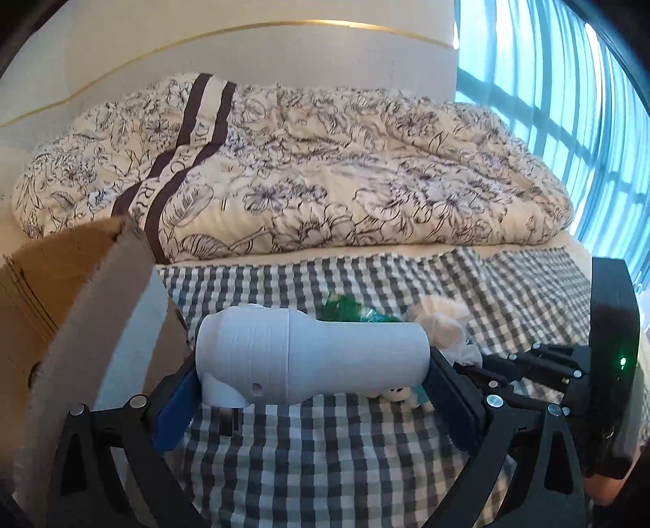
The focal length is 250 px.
Which sits closer to the camera, the spot at pixel (413, 283) or the spot at pixel (198, 105), in this frame? Reply in plain English.
=> The spot at pixel (413, 283) sits closer.
Of the bunched floral quilt near (325, 171) and the spot at pixel (406, 263), which sits deeper in the scene? Reply in plain English. (Use "not visible" if it's out of view.)
=> That's the bunched floral quilt near (325, 171).
Are the camera and the spot at pixel (329, 245) separated by more than 20 centimeters? (Y/N)
=> Y
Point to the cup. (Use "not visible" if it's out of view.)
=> not visible
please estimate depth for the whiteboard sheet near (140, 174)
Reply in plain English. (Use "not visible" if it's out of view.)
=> not visible
For the spot at pixel (375, 211) and the checked cloth near (325, 446), whose distance to the camera is larger? Reply in plain English. (Use "not visible" if it's out of view.)
=> That's the spot at pixel (375, 211).
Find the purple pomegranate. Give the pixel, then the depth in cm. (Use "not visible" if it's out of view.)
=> not visible
